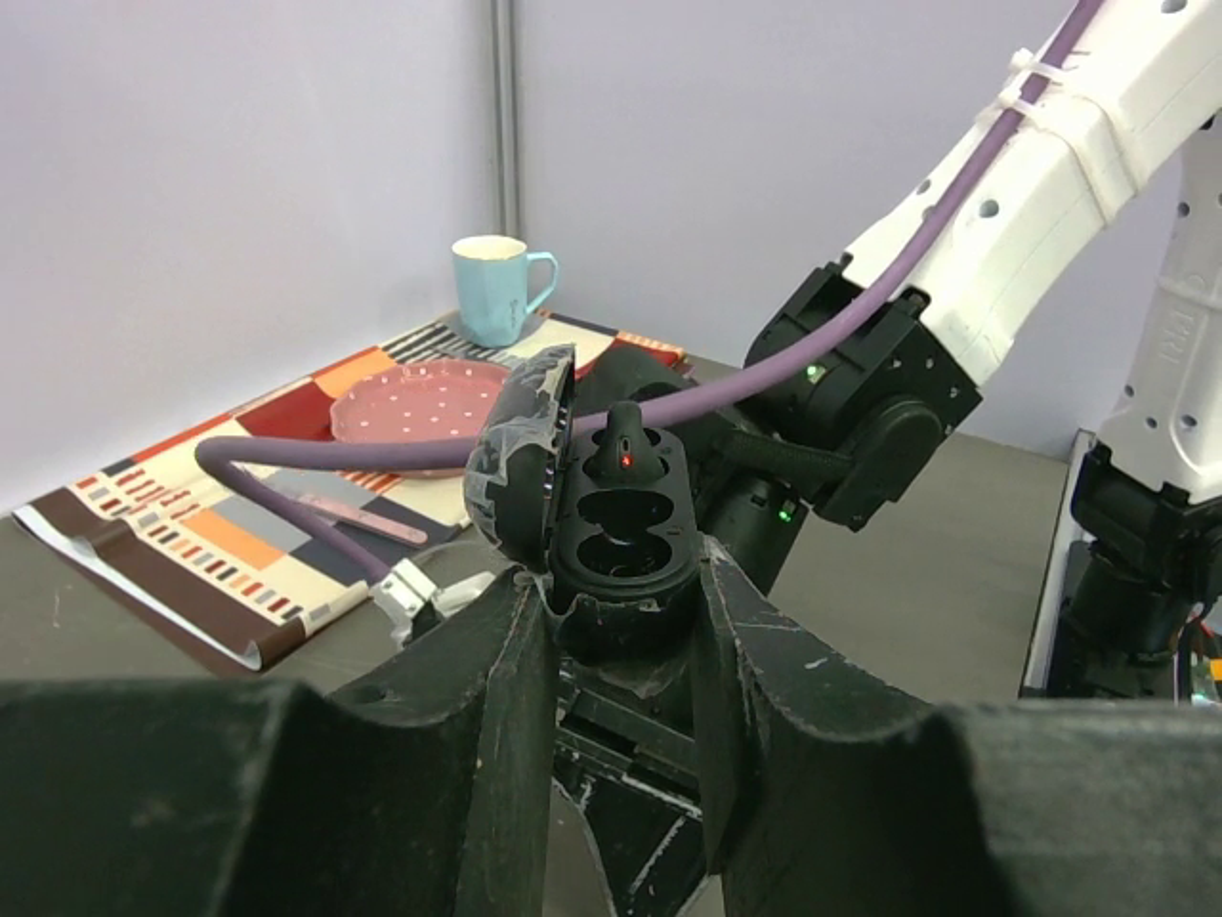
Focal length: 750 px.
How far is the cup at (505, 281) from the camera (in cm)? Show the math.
Physical span: about 12.4 cm
Endpoints: (505, 237), (505, 346)
Span in the image = 346 - 237 = 109 px
Distance from the camera = focal length * physical span / span in the image = 750 * 12.4 / 109 = 85.3 cm
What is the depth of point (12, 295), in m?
0.567
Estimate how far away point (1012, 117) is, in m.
0.271
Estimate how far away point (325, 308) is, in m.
0.819
